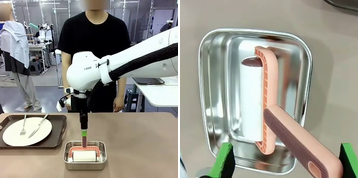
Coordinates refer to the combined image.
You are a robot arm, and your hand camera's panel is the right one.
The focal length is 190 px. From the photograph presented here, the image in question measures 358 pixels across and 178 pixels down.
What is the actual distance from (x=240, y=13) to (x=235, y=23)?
0.051 feet

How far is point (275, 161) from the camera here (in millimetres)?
253

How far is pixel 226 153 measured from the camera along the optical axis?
0.403 ft

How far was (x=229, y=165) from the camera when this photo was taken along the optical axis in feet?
0.399

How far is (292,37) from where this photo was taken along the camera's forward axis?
0.576 ft

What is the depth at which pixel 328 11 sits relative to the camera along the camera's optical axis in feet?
0.681

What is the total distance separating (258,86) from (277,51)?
56 mm

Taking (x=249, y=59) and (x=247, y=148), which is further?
(x=247, y=148)

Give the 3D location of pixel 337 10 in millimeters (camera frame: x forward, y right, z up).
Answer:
(204, 81, 97)

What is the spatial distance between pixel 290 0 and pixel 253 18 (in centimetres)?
5.3

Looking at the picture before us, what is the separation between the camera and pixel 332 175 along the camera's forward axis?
110mm

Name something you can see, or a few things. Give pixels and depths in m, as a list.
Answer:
- steel pan (215, 86): 0.252 m

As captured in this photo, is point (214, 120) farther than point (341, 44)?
Yes

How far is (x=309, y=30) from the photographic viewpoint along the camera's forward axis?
0.221 meters

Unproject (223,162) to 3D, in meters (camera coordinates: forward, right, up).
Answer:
(0.114, -0.031, -0.047)

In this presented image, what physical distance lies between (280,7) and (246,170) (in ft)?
0.927

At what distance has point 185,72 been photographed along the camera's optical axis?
0.941ft

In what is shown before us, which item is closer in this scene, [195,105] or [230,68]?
[230,68]
